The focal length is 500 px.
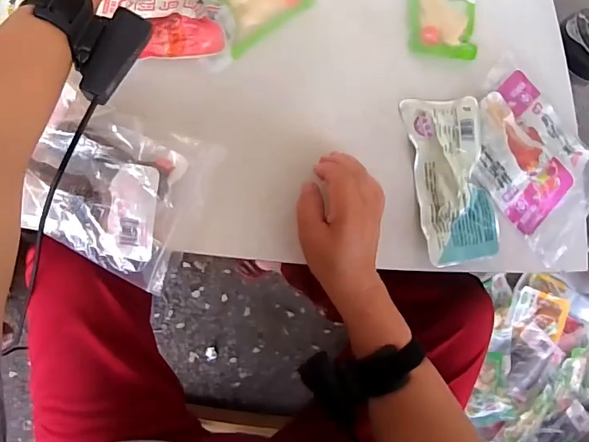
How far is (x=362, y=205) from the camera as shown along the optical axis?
15.65 inches

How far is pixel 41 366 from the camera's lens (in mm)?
416

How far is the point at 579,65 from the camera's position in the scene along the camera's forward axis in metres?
0.898

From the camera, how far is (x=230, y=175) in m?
0.441

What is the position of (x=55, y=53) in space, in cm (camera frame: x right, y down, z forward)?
(-16.2, -10.9, 29.3)

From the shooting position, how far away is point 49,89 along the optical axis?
0.296m

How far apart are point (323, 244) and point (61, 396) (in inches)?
10.93

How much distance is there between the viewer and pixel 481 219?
0.455m

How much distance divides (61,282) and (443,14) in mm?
482

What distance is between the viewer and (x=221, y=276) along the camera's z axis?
881 mm

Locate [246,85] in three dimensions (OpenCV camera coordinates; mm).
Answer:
(-46, -128, 458)

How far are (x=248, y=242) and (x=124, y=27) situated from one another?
8.42 inches

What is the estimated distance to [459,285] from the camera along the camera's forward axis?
54.4 centimetres

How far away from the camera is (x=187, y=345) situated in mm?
854

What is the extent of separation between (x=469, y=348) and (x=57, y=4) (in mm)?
495

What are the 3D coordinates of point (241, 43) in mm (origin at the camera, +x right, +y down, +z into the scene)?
(-51, -172, 460)
